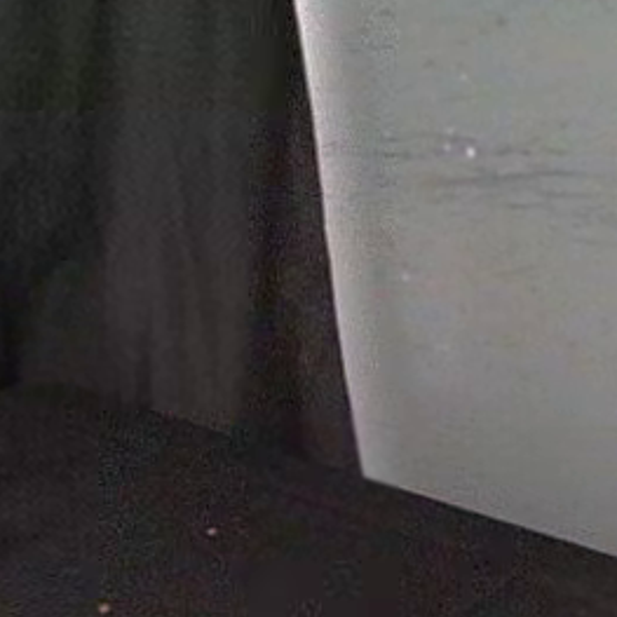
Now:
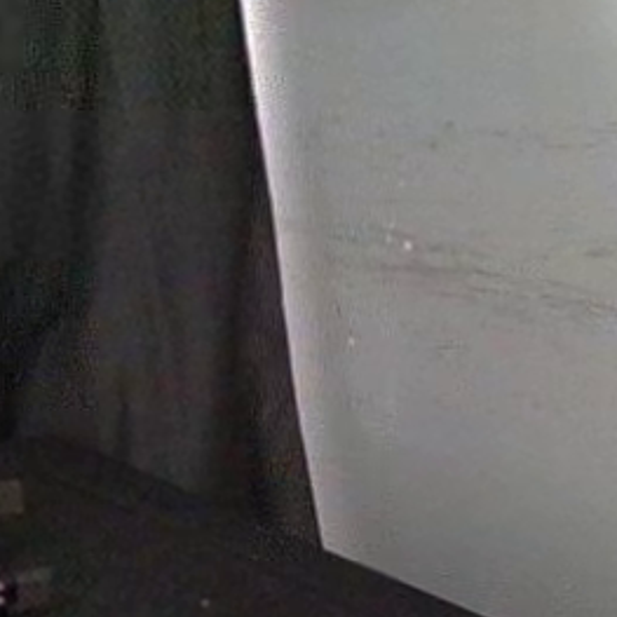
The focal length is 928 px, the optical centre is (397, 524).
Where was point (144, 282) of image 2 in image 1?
[166, 208]
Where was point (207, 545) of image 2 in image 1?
[221, 474]
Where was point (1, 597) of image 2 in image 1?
out of view
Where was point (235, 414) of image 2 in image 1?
[270, 362]
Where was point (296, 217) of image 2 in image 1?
[341, 136]
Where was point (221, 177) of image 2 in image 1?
[254, 81]
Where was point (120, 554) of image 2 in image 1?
[113, 484]
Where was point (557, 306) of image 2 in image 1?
out of view
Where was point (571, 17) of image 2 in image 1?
out of view
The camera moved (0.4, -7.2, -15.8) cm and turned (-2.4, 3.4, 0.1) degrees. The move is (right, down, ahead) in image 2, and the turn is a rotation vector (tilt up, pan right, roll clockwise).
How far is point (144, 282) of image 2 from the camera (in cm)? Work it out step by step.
In image 1: (166, 208)
Lens distortion: small
Without the rotation = (166, 208) rotated by (2.4, -3.4, -0.1) degrees = (102, 159)
Shift in y = 159 - 282 = -123 px
Pixels from centre = 159 - 524 = -365 px
Depth = (focal length · move down - pixels from centre · move ahead) / shift = (928 · (-7.2) - (-365) · (-15.8)) / (-123) = (-6681.6 - 5767) / (-123) = -12448.6 / (-123) = 101.2 cm
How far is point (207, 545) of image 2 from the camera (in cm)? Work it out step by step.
In image 1: (221, 474)
Lens distortion: small
Without the rotation = (221, 474) rotated by (2.4, -3.4, -0.1) degrees = (162, 434)
Shift in y = 434 - 545 = -111 px
Pixels from centre = 434 - 524 = -90 px
Depth = (focal length · move down - pixels from centre · move ahead) / shift = (928 · (-7.2) - (-90) · (-15.8)) / (-111) = (-6681.6 - 1422) / (-111) = -8103.6 / (-111) = 73.0 cm
